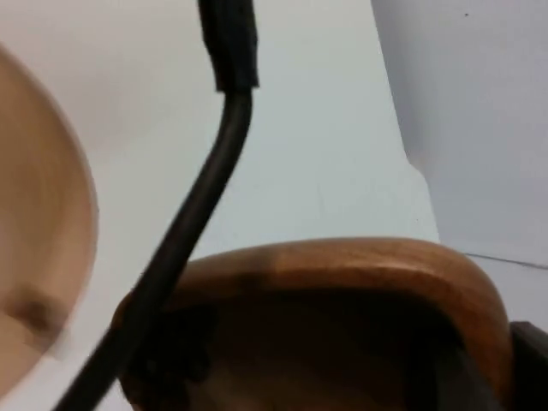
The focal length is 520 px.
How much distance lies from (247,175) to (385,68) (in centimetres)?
22.2

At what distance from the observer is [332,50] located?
477 millimetres

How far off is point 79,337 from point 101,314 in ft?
0.06

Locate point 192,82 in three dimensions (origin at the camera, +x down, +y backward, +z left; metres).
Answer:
(-0.097, -0.370, 0.057)

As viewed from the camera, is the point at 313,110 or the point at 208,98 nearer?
the point at 208,98

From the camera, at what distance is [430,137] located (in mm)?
594

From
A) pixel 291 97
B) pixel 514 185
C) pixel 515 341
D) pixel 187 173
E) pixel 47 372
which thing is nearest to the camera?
pixel 515 341

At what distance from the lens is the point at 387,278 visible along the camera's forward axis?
0.09 metres

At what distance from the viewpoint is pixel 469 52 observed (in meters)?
0.51

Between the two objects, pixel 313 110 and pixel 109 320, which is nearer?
pixel 109 320

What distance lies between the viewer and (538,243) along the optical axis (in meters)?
0.58

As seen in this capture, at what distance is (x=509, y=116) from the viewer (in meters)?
0.52

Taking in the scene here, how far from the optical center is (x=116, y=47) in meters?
0.33

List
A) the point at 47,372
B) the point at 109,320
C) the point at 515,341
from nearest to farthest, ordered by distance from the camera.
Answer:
the point at 515,341 → the point at 47,372 → the point at 109,320

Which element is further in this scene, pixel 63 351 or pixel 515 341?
pixel 63 351

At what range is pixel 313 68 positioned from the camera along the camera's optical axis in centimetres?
46.1

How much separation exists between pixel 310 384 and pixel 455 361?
0.143ft

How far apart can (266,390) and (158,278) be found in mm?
60

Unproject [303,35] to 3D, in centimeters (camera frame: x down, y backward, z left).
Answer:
(-15.8, -44.7, -2.6)

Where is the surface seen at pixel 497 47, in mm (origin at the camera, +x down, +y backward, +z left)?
(-160, -487, -208)

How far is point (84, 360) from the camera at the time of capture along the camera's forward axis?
0.33m

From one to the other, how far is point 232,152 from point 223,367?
0.06 metres

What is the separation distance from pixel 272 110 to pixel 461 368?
35.6cm
